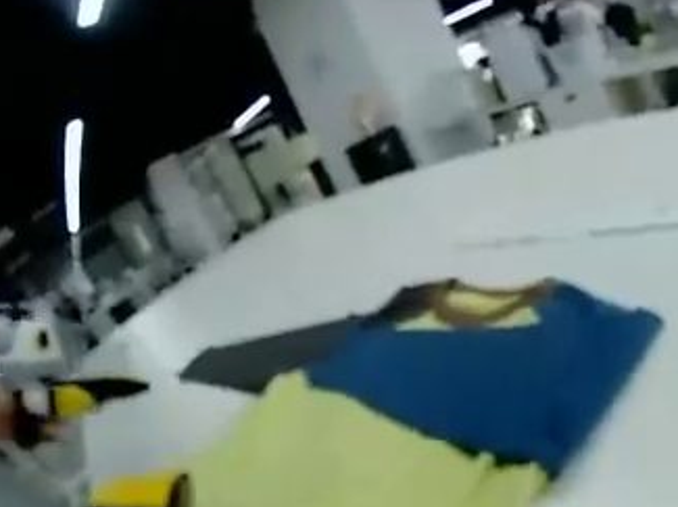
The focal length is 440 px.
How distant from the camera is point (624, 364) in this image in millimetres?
230

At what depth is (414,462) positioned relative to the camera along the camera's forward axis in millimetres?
258

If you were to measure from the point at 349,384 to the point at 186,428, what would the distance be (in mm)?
248

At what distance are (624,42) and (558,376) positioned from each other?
5.377 meters

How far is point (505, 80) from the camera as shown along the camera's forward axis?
233.8cm

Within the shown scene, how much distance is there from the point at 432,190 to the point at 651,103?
8.574 ft

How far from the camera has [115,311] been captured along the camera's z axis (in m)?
5.443

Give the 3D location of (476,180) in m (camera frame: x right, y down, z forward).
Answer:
(0.293, -0.161, 0.901)

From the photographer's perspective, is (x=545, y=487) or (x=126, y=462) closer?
(x=545, y=487)

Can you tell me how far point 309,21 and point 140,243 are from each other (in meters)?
4.128

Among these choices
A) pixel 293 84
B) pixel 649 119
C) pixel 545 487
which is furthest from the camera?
pixel 293 84

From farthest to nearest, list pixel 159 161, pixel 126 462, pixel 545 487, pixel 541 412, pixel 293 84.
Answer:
pixel 159 161 → pixel 293 84 → pixel 126 462 → pixel 541 412 → pixel 545 487

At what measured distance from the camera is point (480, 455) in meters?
0.227

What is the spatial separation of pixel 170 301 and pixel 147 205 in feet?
16.369

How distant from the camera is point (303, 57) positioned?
325.4cm

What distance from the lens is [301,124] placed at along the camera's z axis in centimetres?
364.2

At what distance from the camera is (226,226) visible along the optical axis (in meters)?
6.280

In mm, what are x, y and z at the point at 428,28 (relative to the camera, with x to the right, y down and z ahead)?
(634, -1825, 3130)

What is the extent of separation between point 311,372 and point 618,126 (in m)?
0.853

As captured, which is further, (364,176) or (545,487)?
(364,176)

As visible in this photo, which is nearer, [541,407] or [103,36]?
[541,407]

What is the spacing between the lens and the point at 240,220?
251.36 inches

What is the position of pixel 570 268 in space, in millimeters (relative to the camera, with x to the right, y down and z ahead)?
(226, 13, 386)
